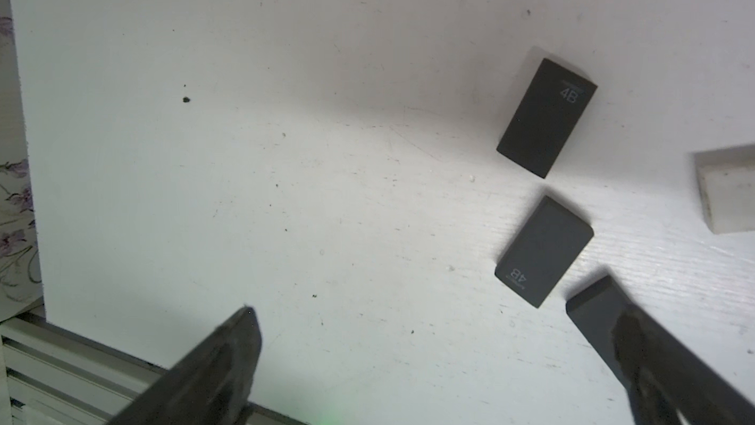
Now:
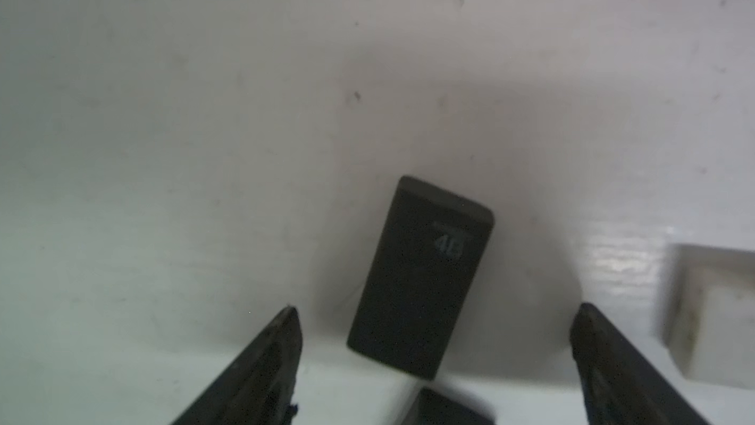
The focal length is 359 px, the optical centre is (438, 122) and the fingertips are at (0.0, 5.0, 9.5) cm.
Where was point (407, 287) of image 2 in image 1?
[539, 117]
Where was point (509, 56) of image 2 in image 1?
out of view
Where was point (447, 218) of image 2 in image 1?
[570, 79]
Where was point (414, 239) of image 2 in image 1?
[548, 87]
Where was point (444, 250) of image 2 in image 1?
[565, 97]
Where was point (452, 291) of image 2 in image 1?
[566, 122]
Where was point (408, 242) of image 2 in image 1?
[544, 88]
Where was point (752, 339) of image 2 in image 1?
[745, 197]
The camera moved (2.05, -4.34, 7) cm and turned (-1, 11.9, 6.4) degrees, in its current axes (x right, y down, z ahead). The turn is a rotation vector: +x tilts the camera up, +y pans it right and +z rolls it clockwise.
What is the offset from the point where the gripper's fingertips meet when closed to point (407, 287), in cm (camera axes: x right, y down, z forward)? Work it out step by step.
Same point in image 1: (539, 117)
Lens distortion: small
Without the rotation = (539, 117) rotated by (1, -11.9, -6.4) degrees = (461, 104)
Parallax in y = 104 - 287 = -183 px
Pixels from centre = 104 - 122 = -18 px
Depth = (focal length · move down - pixels from centre · move ahead) / parallax = (359 · (-4.34) - (-18) · 7) / (-183) = (-1558.06 - (-126)) / (-183) = -1432.06 / (-183) = 7.8 cm
Right of the camera ≈ -0.7 cm
Down from the camera ≈ 3.4 cm
Offset = (right, down, depth) - fingertips = (-0.7, 3.4, 7.8) - (0.0, 5.0, 9.5) = (-0.7, -1.6, -1.7) cm
Is that point where the fingertips would close? no
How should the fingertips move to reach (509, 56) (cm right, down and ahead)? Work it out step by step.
Same point in image 1: out of view, so can't triangulate
Estimated depth ≈ 8.3 cm
Right of the camera = (x - centre x) · depth / focal length = (509 - 438) · 8.3 / 359 = 1.6 cm
Down from the camera = (y - centre y) · depth / focal length = (56 - 122) · 8.3 / 359 = -1.5 cm
Offset = (right, down, depth) - fingertips = (1.6, -1.5, 8.3) - (0.0, 5.0, 9.5) = (1.6, -6.5, -1.2) cm
Is that point where the fingertips would close? no
